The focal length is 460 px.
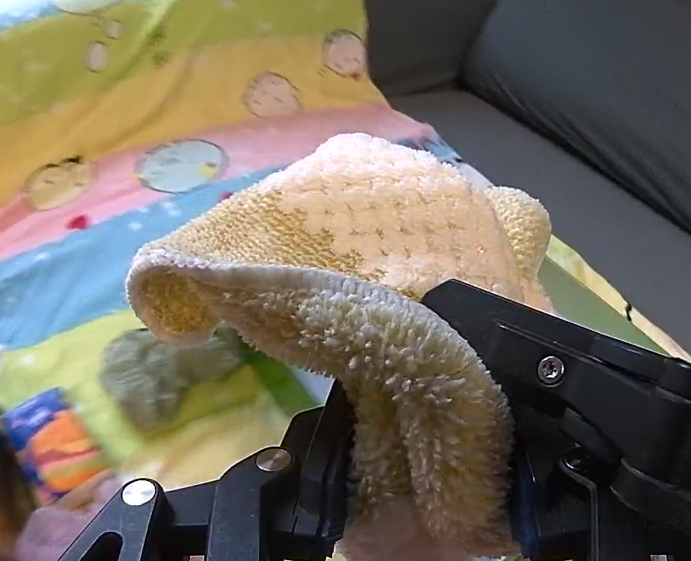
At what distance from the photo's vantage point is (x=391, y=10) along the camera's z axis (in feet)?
2.04

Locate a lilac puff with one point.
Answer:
(52,535)

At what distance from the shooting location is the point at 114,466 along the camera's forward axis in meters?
0.25

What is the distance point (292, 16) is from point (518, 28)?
1.254 ft

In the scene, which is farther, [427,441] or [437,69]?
[437,69]

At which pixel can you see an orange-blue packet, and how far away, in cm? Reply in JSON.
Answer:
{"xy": [60, 438], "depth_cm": 22.9}

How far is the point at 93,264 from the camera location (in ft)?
1.18

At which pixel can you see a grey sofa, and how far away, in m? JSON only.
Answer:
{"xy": [658, 57], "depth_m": 0.503}

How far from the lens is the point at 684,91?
0.48 metres

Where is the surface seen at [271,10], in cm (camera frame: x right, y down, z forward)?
(-11.1, -34.6, 52.4)

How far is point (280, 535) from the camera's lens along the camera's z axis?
0.07 metres

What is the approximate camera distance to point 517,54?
0.65 m

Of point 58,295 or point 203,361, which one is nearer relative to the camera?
point 203,361

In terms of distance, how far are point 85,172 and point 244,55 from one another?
24.5 centimetres

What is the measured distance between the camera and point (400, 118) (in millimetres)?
591

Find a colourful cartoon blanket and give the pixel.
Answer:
[22,101]

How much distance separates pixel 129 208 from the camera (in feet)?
1.35

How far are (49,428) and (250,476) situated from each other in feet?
0.78

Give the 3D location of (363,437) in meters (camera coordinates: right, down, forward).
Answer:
(0.003, 0.031, 0.089)

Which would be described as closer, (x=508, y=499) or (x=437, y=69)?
(x=508, y=499)

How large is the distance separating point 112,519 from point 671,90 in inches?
28.68
